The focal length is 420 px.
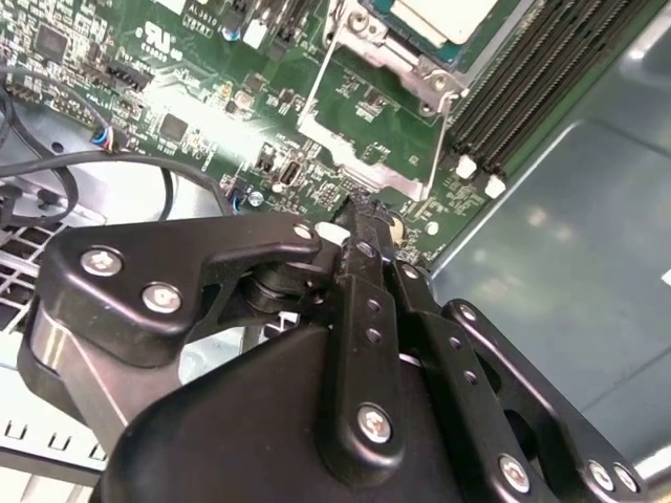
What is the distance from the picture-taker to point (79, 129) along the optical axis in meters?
0.209

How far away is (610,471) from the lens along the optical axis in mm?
83

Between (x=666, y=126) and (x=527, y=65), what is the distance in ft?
0.209

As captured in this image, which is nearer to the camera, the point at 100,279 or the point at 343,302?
the point at 100,279

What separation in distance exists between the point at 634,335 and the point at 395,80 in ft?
0.467

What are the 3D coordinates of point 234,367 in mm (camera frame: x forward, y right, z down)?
(69, -16, 20)

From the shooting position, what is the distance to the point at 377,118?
205mm

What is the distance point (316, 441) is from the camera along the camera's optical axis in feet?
0.205

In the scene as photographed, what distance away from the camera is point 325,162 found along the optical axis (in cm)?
21.6

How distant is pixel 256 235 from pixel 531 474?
0.074 m

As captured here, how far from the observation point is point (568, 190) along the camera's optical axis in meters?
0.190

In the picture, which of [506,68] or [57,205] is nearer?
[506,68]

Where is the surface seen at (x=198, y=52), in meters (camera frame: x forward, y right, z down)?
(0.184, -0.060, -0.088)

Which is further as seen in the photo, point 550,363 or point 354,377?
point 550,363

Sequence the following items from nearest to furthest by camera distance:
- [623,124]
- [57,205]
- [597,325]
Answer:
[597,325]
[623,124]
[57,205]

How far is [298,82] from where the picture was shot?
0.635 feet

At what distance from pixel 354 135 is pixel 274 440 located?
17.3 centimetres

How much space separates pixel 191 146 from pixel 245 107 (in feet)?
0.114

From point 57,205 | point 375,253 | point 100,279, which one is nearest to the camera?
point 100,279

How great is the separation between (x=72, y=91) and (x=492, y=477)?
8.57 inches

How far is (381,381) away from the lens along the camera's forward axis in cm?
7.2

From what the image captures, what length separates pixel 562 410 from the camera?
0.313 ft

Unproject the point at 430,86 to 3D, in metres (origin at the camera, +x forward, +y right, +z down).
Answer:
(0.193, 0.045, -0.076)
